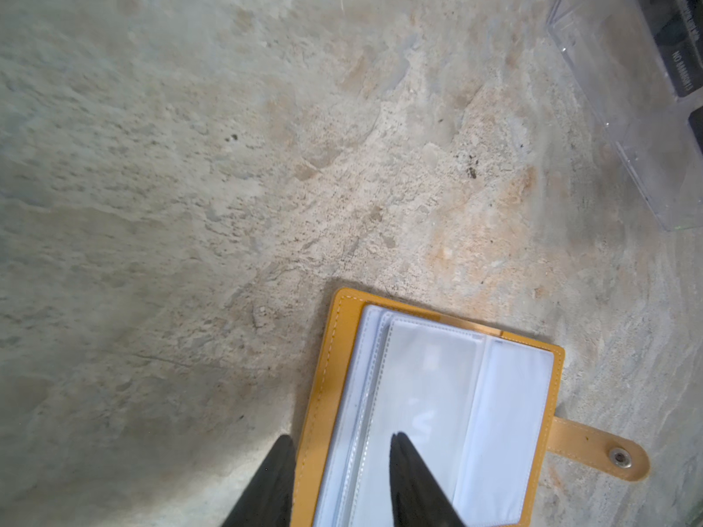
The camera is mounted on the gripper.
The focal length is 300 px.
The distance from the camera to the spot at (513,507) is 16.5 centimeters.
The spot at (6,110) lies at a distance from the spot at (349,329) of about 11.5 centimeters.
The estimated depth of the spot at (109,433) from the camera is 8.5 centimeters.
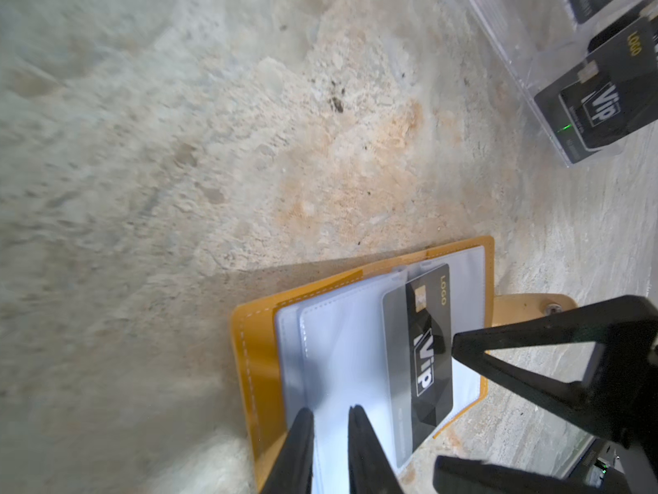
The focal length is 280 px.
The distance from the camera to the marbled stone tabletop located at (163,149) is 8.0 centimeters.
The mustard-yellow booklet wallet located at (256,363) lies at a distance from the marbled stone tabletop located at (163,149) of about 6.8 centimeters.
The estimated depth of the spot at (187,92) from the camera is 8.2 centimeters.
